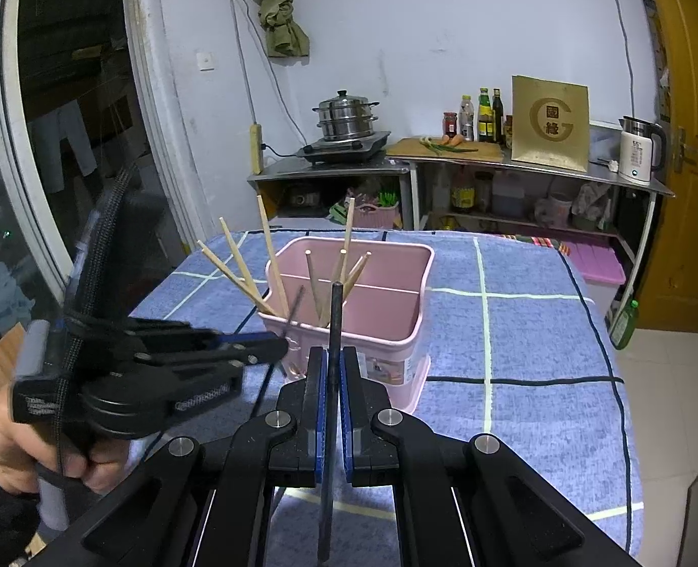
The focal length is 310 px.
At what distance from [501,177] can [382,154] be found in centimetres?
55.9

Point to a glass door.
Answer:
(2,166)

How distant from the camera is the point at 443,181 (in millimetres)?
1365

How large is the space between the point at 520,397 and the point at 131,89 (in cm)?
326.8

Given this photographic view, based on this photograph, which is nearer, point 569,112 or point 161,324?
point 161,324

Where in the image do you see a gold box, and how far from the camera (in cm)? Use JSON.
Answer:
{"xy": [551, 118], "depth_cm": 76.8}

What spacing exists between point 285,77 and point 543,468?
6.115 feet

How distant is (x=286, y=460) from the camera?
0.214ft

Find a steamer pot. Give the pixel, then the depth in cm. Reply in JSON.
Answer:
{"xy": [343, 116], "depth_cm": 119.3}

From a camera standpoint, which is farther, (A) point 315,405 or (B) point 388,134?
(B) point 388,134

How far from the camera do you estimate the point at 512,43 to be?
0.955 meters

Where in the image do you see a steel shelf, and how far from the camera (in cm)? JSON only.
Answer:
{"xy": [483, 161], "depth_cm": 94.8}

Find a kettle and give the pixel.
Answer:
[636,148]

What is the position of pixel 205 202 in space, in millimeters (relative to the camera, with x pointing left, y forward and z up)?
(599, 1179, 342)

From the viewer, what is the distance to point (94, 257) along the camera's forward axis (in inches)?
3.49

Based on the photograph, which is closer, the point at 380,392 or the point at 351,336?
the point at 380,392

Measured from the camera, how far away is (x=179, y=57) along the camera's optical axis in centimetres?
84.3

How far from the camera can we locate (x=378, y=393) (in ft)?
0.305

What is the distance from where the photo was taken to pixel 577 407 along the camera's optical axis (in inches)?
9.37

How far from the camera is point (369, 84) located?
4.441ft

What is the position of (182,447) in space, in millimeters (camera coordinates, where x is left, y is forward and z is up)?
(40, 61, -41)

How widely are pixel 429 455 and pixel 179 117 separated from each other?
132.2cm
